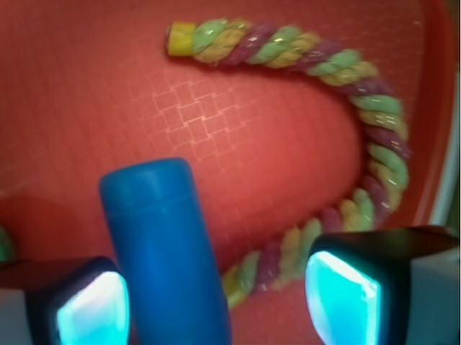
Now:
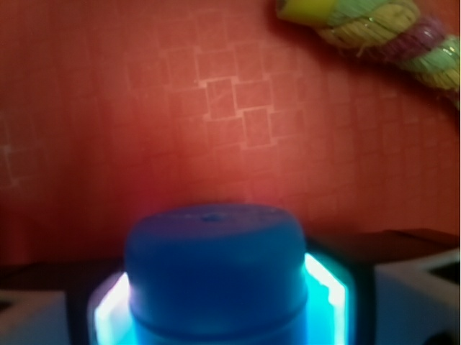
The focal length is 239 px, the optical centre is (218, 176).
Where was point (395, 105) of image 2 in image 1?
[260, 86]
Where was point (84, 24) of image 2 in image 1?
[65, 81]
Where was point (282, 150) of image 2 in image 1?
[191, 128]
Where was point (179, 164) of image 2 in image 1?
[132, 148]
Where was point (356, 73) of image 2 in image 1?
[228, 74]
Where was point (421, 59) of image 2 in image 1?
[257, 54]
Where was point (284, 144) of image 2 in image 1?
[192, 124]
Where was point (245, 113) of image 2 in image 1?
[164, 111]
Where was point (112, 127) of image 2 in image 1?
[90, 134]
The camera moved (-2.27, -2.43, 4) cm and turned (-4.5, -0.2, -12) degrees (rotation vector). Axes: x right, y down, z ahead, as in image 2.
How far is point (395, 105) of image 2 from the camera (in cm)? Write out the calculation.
Same point in image 1: (260, 86)
Lens distortion: too large to triangulate
Depth by eye ≈ 6.5 cm
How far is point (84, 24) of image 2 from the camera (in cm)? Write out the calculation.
Same point in image 1: (65, 81)
Lens distortion: too large to triangulate
Depth by eye ≈ 5.1 cm
